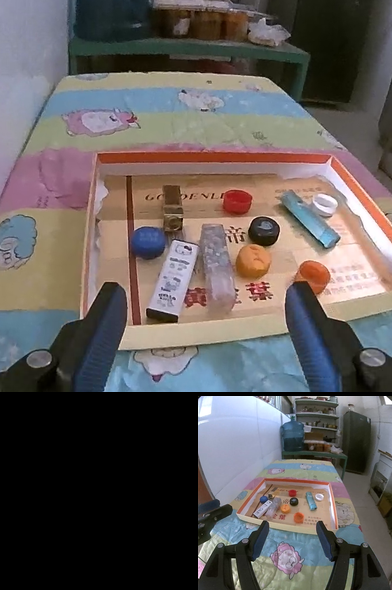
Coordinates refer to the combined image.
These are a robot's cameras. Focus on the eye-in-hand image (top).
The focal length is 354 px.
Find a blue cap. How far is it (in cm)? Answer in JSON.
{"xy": [148, 242], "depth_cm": 30.0}
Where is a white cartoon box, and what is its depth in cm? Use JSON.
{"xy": [172, 280], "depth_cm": 27.3}
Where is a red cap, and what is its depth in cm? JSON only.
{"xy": [237, 201], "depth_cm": 37.0}
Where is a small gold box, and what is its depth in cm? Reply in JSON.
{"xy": [174, 208], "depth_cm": 32.5}
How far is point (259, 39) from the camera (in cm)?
112.8
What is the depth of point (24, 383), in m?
0.07
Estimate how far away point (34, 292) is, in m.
0.26
